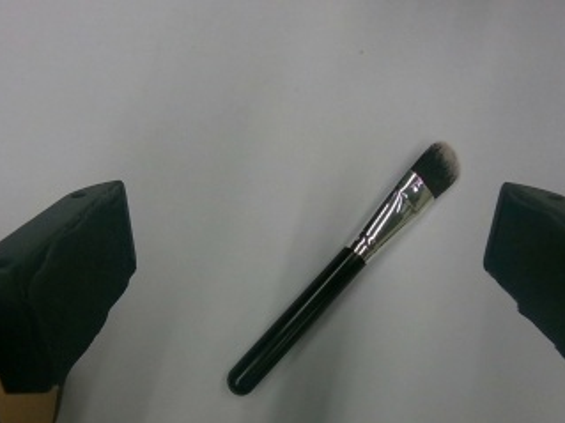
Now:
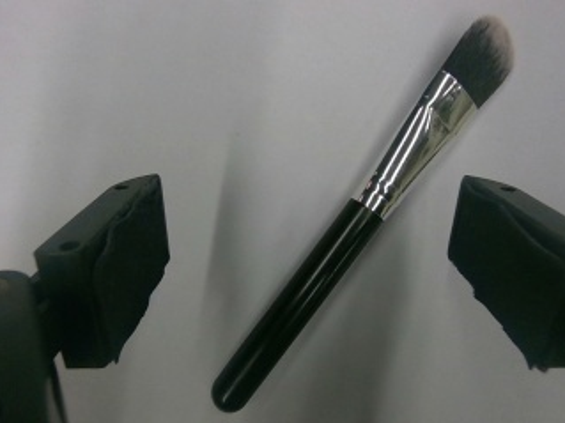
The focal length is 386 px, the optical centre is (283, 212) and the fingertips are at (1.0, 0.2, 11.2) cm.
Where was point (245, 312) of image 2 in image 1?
[250, 323]
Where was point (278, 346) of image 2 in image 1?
[281, 346]
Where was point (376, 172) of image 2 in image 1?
[363, 230]
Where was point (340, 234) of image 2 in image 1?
[333, 270]
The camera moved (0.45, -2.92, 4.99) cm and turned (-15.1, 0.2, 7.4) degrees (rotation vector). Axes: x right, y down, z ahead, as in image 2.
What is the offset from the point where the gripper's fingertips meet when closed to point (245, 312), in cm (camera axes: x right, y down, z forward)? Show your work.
In image 1: (250, 323)
Lens distortion: small
Corrected for the turn = (250, 323) rotated by (15.1, -0.2, -7.4) degrees = (258, 222)
Parallax in y = 222 − 312 = -90 px
Pixels from centre = 222 − 212 = 10 px
Depth = (focal length × move down − pixels from centre × move ahead) ÷ parallax = (386 × (-2.92) − 10 × 4.99) ÷ (-90) = (-1127.12 − 49.9) ÷ (-90) = -1177.02 ÷ (-90) = 13.1 cm
Right of the camera = (x − centre x) × depth ÷ focal length = (245 − 283) × 13.1 ÷ 386 = -1.3 cm
Down from the camera = (y − centre y) × depth ÷ focal length = (312 − 212) × 13.1 ÷ 386 = 3.4 cm
From the fingertips = (right, down, depth) − fingertips = (-1.3, 3.4, 13.1) − (1.0, 0.2, 11.2) = (-2.3, 3.2, 1.9) cm
Between the fingers? no
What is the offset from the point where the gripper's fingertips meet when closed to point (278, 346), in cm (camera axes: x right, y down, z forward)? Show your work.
In image 1: (281, 346)
Lens distortion: small
Corrected for the turn = (281, 346) rotated by (15.1, -0.2, -7.4) degrees = (290, 239)
Parallax in y = 239 − 346 = -107 px
Pixels from centre = 239 − 212 = 27 px
Depth = (focal length × move down − pixels from centre × move ahead) ÷ parallax = (386 × (-2.92) − 27 × 4.99) ÷ (-107) = (-1127.12 − 134.73) ÷ (-107) = -1261.85 ÷ (-107) = 11.8 cm
Right of the camera = (x − centre x) × depth ÷ focal length = (278 − 283) × 11.8 ÷ 386 = -0.2 cm
Down from the camera = (y − centre y) × depth ÷ focal length = (346 − 212) × 11.8 ÷ 386 = 4.1 cm
From the fingertips = (right, down, depth) − fingertips = (-0.2, 4.1, 11.8) − (1.0, 0.2, 11.2) = (-1.2, 3.9, 0.6) cm
Between the fingers? no
